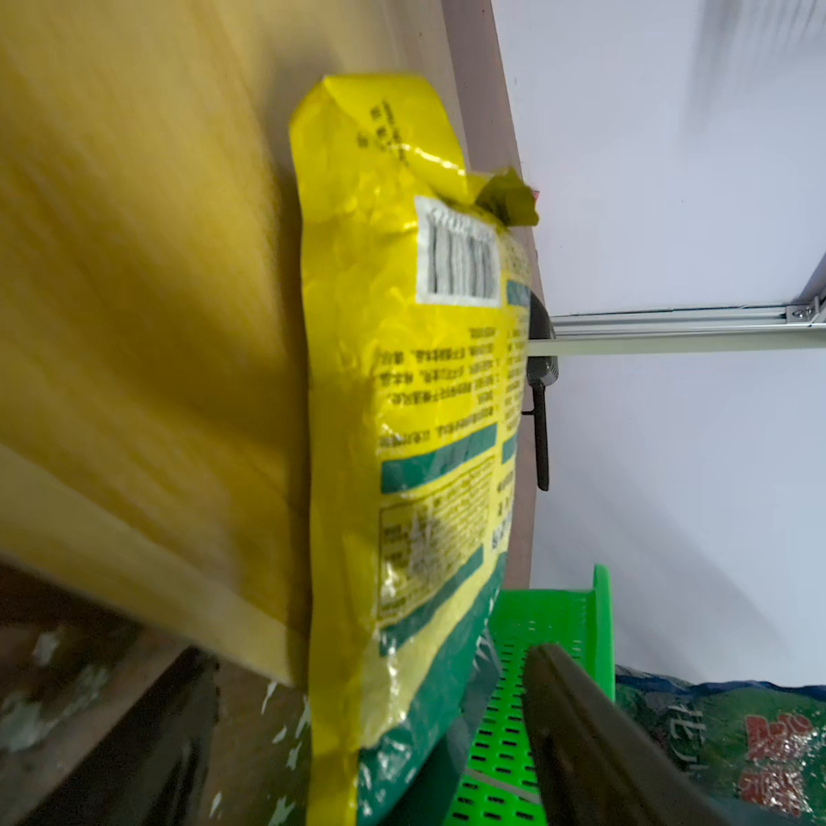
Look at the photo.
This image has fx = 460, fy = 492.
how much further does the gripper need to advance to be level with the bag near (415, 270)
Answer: 23 mm
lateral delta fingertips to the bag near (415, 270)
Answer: 9 mm right
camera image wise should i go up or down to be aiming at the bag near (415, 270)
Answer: up
